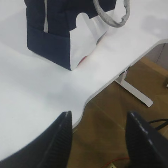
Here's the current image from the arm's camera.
range to the bag located at column 59, row 31 from gripper tips: 29 cm
